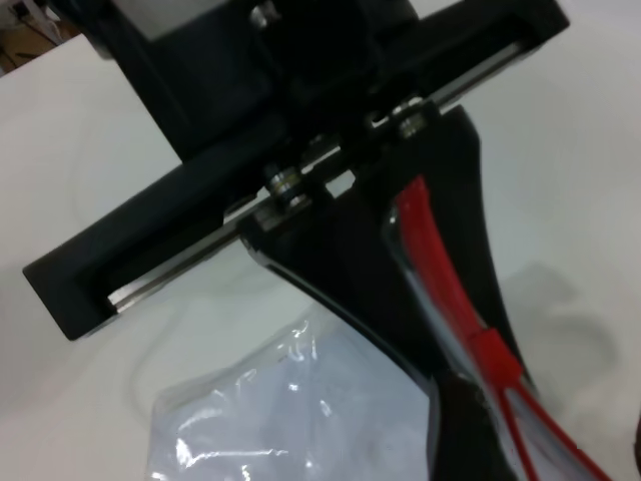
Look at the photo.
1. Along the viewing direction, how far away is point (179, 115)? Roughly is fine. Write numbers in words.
One hundred twenty-six millimetres
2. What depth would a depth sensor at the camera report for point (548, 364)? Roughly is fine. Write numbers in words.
Two hundred sixty-seven millimetres
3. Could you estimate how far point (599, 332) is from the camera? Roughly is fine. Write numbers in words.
Two hundred sixty-six millimetres
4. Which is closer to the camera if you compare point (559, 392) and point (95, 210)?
Point (559, 392)
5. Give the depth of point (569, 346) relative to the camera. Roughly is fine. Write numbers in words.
Two hundred sixty-eight millimetres
